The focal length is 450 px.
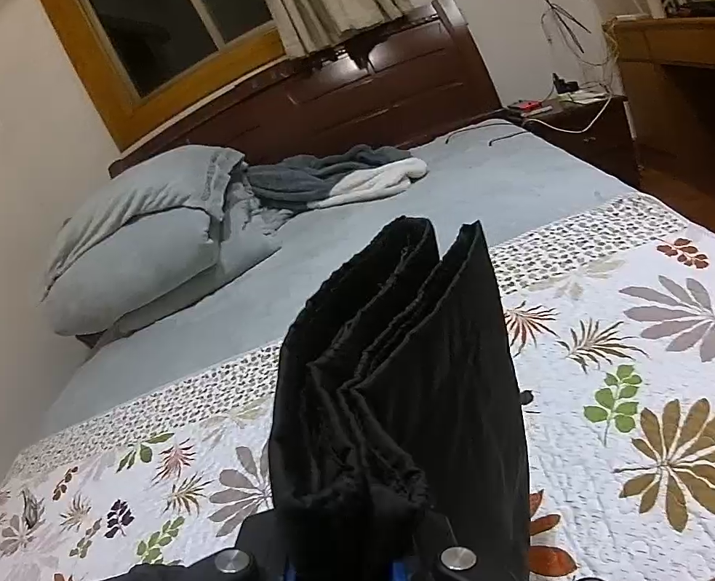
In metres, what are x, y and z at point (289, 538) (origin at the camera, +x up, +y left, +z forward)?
(-0.047, 0.013, 0.075)

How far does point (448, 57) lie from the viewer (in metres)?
1.757

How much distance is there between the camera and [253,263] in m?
1.346

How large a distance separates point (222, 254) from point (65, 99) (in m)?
1.536

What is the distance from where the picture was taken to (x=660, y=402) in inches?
13.88

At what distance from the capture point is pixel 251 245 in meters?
1.349

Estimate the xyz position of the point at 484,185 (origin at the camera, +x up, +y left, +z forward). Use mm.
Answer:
(280, -327, 1112)

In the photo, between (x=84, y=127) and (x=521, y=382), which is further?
(x=84, y=127)

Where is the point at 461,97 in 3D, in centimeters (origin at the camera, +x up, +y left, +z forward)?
(85.9, -45.3, 180.0)

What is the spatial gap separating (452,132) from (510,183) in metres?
0.838

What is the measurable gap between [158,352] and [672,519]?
1.187 meters

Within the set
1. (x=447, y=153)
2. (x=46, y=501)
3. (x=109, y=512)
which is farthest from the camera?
(x=447, y=153)

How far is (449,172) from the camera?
132.0 centimetres

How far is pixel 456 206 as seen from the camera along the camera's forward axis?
1057 mm

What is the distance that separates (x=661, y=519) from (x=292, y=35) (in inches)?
77.88

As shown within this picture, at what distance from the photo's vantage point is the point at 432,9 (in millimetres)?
1714

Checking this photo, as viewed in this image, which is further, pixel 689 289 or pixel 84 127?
pixel 84 127

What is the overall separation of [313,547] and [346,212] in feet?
4.388

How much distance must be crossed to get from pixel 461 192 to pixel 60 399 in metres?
1.384

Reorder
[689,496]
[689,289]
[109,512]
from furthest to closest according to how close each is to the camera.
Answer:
[109,512] > [689,289] > [689,496]

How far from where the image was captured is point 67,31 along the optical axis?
1.738 meters

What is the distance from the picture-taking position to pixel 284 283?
1.130 m
